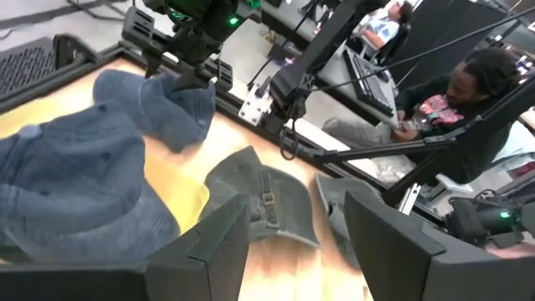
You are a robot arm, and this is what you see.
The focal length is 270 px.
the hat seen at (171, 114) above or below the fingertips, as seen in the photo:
Above.
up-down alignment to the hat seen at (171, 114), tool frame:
1.6 inches down.
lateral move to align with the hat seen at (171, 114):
7.1 inches left.
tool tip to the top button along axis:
5.7 inches.
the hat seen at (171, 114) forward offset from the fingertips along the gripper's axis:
14.3 inches.
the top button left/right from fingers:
9.2 inches left.
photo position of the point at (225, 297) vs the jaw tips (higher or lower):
Lower.
